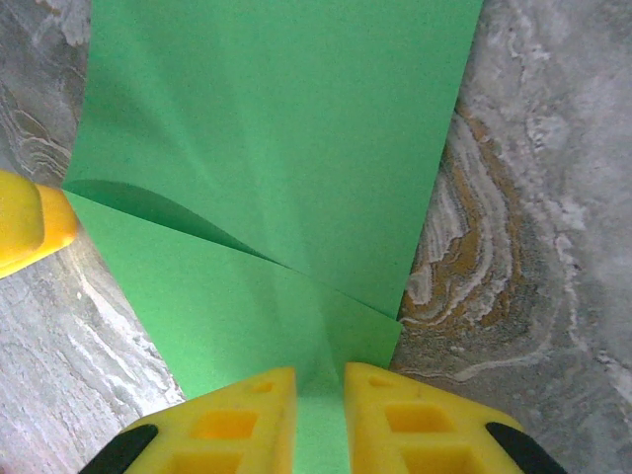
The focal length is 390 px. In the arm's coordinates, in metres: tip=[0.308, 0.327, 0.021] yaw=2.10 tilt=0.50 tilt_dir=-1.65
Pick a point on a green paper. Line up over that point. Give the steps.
Green paper: pixel (227, 315)
Where the gripper would land: (325, 378)
Gap right in the image ≈ -0.027 m
Gap up in the image ≈ 0.013 m
Image right, in the arm's axes = (cos(yaw), sin(yaw)) = (cos(2.10), sin(2.10)) = (-0.505, 0.863)
Image up, in the arm's axes = (-sin(yaw), cos(yaw)) = (-0.863, -0.505)
Move = gap right × image right + gap up × image up = -0.027 × (-0.505, 0.863) + 0.013 × (-0.863, -0.505) = (0.002, -0.030) m
Target = tip + move = (0.308, 0.327) + (0.002, -0.030) = (0.310, 0.297) m
Length of the move = √(0.002² + (-0.030)²) = 0.030 m
Already lined up (within 0.02 m)? 0.030 ≥ 0.02, so no
